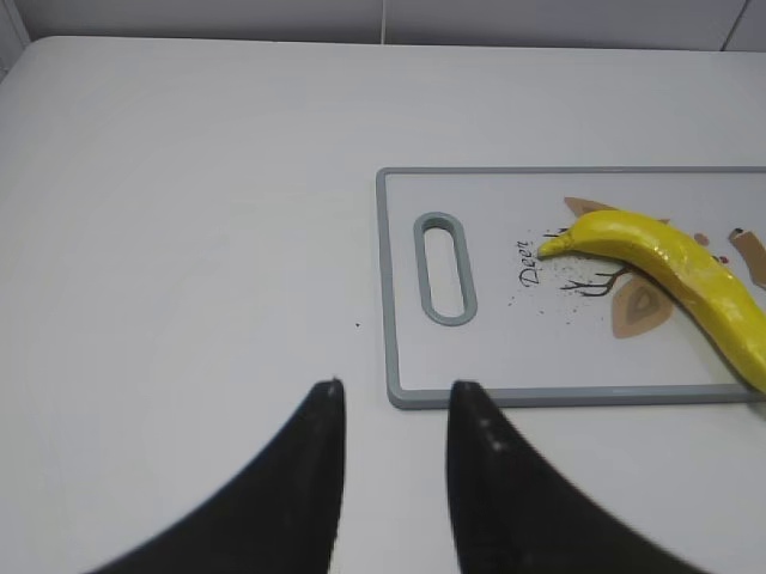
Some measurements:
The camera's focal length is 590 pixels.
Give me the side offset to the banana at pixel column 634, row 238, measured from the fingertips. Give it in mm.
177mm to the right.
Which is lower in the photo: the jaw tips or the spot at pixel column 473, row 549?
The spot at pixel column 473, row 549.
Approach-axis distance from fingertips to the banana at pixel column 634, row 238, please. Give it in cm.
About 31.1cm.
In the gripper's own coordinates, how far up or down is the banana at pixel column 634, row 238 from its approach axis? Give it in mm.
57mm down.
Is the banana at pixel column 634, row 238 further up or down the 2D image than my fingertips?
Up.
